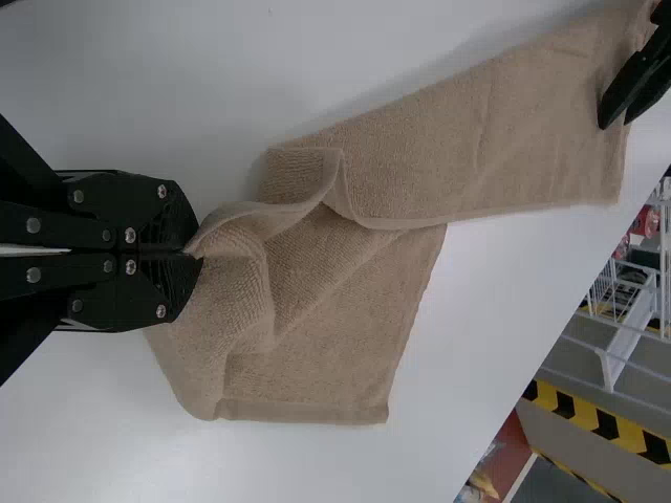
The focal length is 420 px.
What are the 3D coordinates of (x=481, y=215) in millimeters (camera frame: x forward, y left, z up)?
(424, -145, 35)

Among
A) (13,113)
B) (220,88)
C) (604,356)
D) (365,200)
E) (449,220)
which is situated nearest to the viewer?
(13,113)

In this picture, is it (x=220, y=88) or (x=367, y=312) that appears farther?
(x=367, y=312)

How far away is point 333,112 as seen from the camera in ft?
1.028

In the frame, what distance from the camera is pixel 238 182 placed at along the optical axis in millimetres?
278

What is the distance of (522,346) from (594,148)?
288 mm

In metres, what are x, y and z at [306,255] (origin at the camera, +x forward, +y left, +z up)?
(0.296, 0.024, -0.004)

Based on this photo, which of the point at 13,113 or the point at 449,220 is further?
the point at 449,220

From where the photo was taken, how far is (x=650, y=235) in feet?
4.853

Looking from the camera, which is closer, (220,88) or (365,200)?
(220,88)

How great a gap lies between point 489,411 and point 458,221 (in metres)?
0.264

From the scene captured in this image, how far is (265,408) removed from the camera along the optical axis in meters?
0.311

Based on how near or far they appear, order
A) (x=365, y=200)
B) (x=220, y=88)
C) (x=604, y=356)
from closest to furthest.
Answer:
(x=220, y=88)
(x=365, y=200)
(x=604, y=356)

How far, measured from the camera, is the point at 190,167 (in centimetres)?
25.9

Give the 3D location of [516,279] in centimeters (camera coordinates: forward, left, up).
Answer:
(49.7, -21.3, -3.7)

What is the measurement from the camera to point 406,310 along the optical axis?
376 millimetres

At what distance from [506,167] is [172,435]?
393 mm

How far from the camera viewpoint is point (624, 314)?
6.601ft

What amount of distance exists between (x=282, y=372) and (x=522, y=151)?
1.127 ft

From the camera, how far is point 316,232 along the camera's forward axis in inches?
11.86

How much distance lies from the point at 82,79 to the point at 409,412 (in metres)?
0.382

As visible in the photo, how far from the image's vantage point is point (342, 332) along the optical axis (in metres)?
0.338

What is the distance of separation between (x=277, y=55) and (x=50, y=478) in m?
0.293
